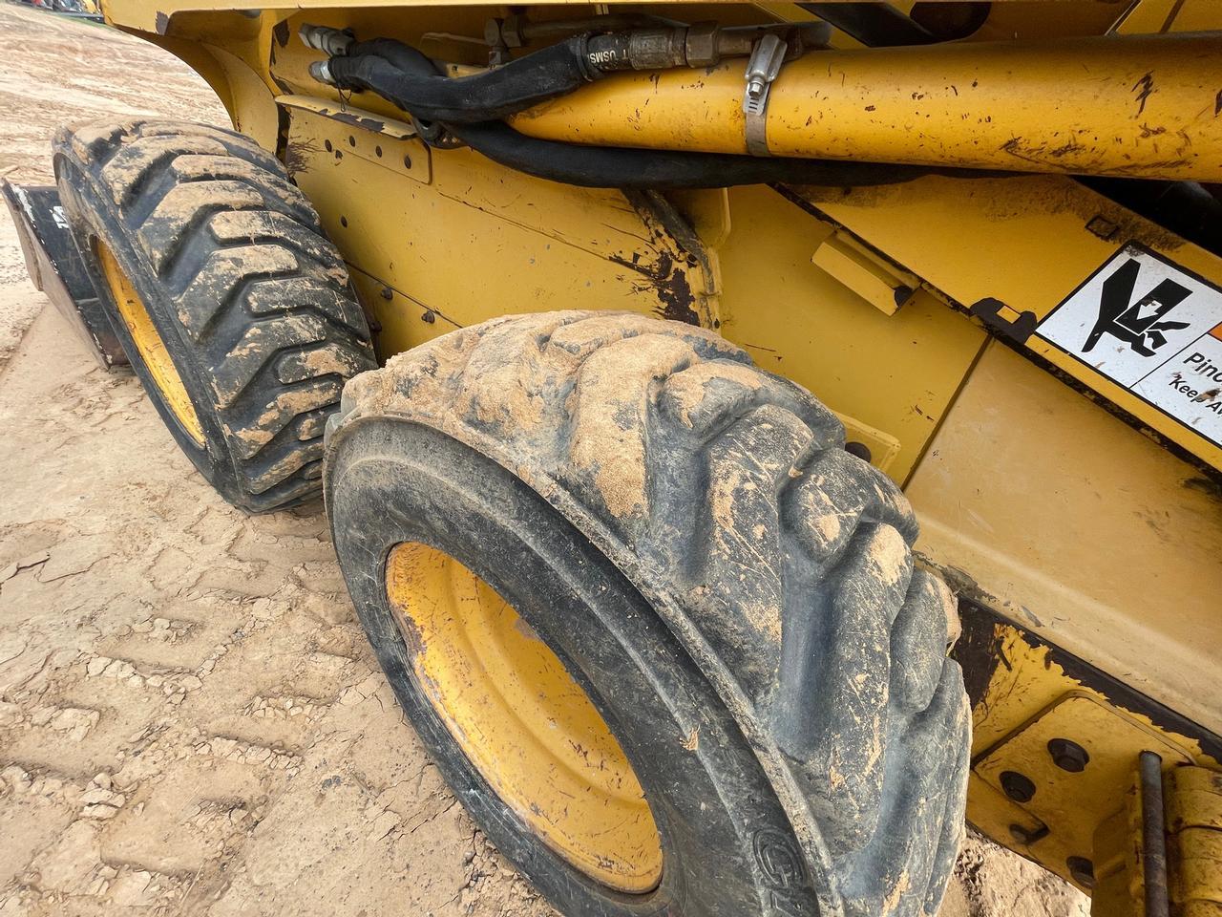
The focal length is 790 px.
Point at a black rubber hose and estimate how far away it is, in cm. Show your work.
Position in the image: (575, 156)
Opposite edges: (335, 73), (980, 175)
Size in pixels = sqrt((980 - 335)^2 + (175 - 73)^2) = 653 px
True size ≈ 67.2 cm
Depth = focal length * true size / size in pixels = 790 * 67.2 / 653 = 81.3 cm
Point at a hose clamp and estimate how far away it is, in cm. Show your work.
Position in the image: (760, 88)
Opposite edges: (751, 154), (769, 34)
Size in pixels = sqrt((769 - 751)^2 + (154 - 34)^2) = 121 px
True size ≈ 9.7 cm
Depth = focal length * true size / size in pixels = 790 * 9.7 / 121 = 63.3 cm
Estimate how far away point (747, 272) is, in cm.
87.2
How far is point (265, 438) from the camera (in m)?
1.09
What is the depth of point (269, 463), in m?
1.13
